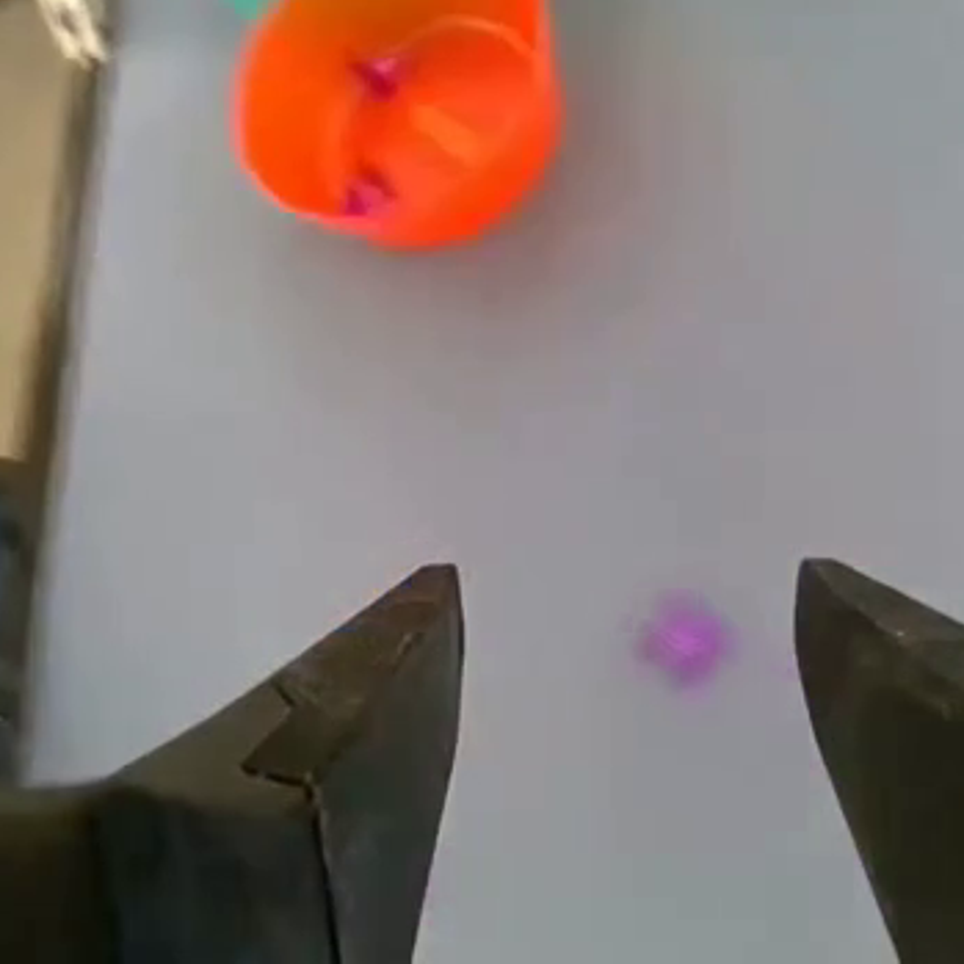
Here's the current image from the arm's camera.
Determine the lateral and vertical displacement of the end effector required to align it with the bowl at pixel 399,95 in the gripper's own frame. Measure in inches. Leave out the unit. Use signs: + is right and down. (-2.6, -2.7)
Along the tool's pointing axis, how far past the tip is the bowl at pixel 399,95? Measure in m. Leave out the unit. 0.281
